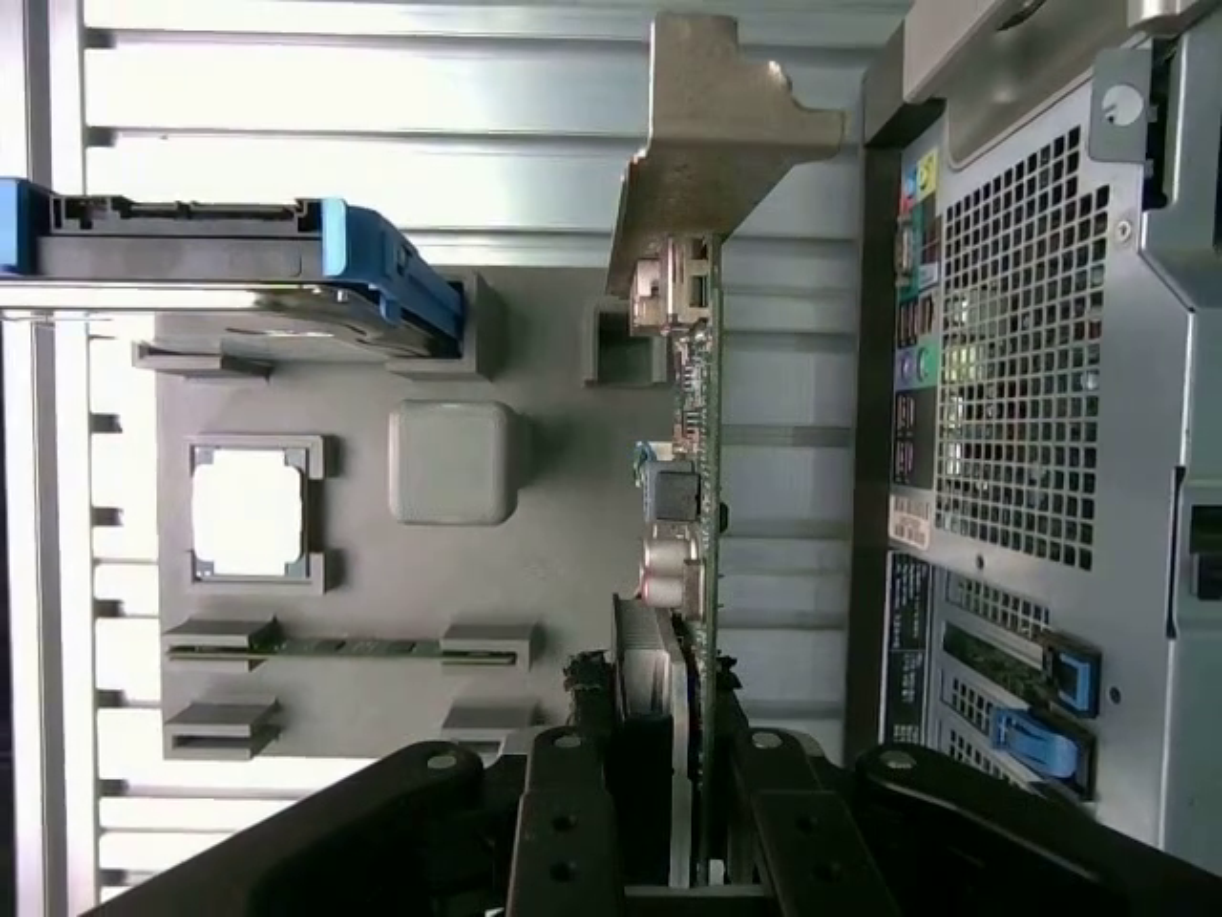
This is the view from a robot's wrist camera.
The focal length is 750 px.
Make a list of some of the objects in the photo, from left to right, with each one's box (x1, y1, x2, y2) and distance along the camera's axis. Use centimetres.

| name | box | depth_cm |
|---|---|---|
| gray component tray | [134, 269, 502, 380] | 24.4 |
| gray component tray | [157, 269, 670, 757] | 31.5 |
| gray component tray | [164, 701, 279, 760] | 29.2 |
| gray component tray | [164, 434, 336, 598] | 30.3 |
| gray component tray | [439, 697, 535, 753] | 30.0 |
| gray component tray | [441, 621, 538, 672] | 29.7 |

